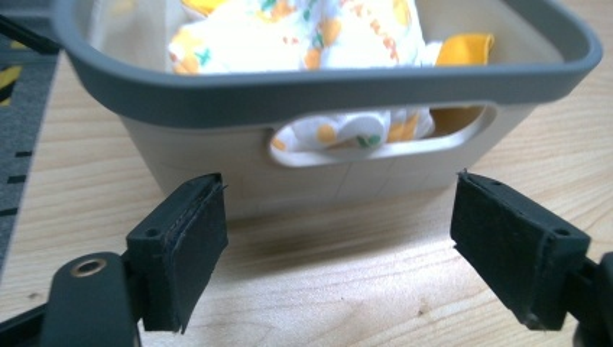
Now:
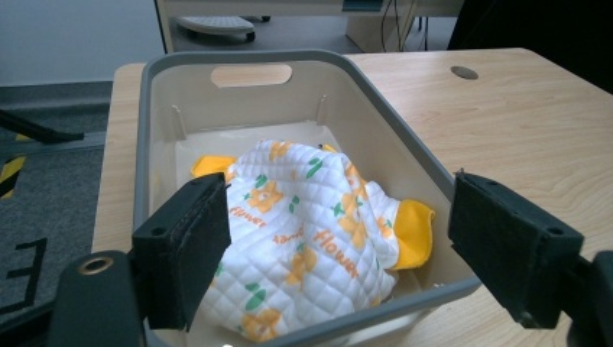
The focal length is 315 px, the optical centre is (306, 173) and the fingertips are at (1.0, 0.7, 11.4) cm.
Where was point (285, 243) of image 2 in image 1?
[297, 44]
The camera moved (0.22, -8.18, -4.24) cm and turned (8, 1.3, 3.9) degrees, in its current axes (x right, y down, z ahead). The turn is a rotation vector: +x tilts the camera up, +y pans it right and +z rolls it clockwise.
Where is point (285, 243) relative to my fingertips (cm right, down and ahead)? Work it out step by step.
Same point in image 1: (297, 44)
Lens distortion: small
With the camera's turn undone = (297, 44) rotated by (-8, -1.3, -3.9) degrees = (283, 94)
Disparity in y = 94 - 243 = -149 px
Pixels from centre = 94 - 173 = -79 px
Depth = (focal length · move down - pixels from centre · move ahead) / disparity = (315 · (-8.18) - (-79) · (-4.24)) / (-149) = (-2576.7 - 334.96) / (-149) = -2911.66 / (-149) = 19.5 cm
Right of the camera = (x - centre x) · depth / focal length = (285 - 306) · 19.5 / 315 = -1.3 cm
Down from the camera = (y - centre y) · depth / focal length = (243 - 173) · 19.5 / 315 = 4.3 cm
Offset = (right, down, depth) - fingertips = (-1.3, 4.3, 19.5) - (1.0, 0.7, 11.4) = (-2.3, 3.6, 8.1) cm
If I closed now, would that point be between the fingertips? no
